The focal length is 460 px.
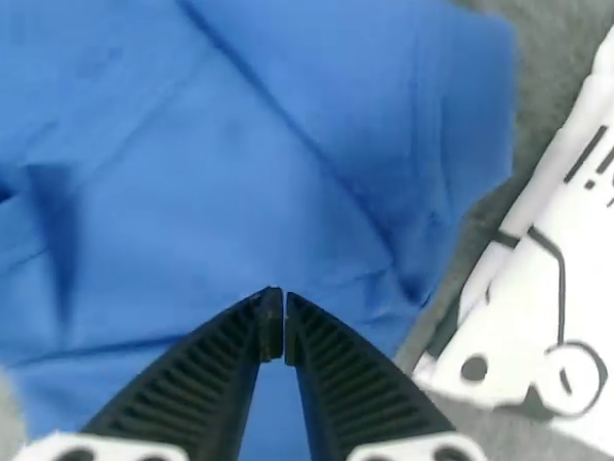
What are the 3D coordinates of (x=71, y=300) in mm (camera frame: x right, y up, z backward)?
(-75, -22, -149)

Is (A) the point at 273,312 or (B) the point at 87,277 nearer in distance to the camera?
(A) the point at 273,312

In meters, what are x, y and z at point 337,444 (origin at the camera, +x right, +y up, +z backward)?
(0.005, -0.037, -0.080)

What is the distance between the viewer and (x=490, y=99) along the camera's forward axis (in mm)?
136

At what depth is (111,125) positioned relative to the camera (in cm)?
14.0

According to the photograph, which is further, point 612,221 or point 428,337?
point 428,337

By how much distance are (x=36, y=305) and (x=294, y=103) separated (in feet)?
0.336

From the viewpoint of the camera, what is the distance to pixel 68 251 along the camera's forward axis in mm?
148

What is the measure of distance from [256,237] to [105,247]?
0.048 metres

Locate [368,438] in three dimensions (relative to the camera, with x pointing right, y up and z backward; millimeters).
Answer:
(11, -36, -81)

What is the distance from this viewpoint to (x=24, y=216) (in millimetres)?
143

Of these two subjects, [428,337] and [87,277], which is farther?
[428,337]

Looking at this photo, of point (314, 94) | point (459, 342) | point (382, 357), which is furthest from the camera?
point (459, 342)

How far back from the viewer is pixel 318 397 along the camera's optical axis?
92 millimetres

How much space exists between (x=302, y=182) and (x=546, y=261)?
0.082 m

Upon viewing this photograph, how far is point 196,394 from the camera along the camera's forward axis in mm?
91

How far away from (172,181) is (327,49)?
0.201ft

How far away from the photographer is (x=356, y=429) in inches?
3.27

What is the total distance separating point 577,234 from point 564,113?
0.135 ft

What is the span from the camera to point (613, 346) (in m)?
0.160

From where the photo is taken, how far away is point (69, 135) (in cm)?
14.0

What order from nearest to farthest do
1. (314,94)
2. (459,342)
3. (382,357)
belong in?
(382,357), (314,94), (459,342)

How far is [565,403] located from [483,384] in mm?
31
